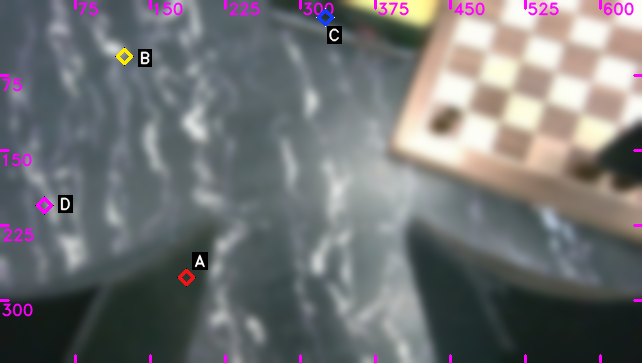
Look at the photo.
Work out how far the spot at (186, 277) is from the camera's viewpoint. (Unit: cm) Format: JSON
{"result_cm": 12}

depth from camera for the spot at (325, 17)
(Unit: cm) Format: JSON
{"result_cm": 32}

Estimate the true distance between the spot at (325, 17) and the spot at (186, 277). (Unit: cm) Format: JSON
{"result_cm": 29}

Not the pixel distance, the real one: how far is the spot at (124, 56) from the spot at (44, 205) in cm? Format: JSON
{"result_cm": 19}

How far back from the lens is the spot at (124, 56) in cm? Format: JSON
{"result_cm": 37}

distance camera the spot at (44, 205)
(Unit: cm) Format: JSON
{"result_cm": 36}

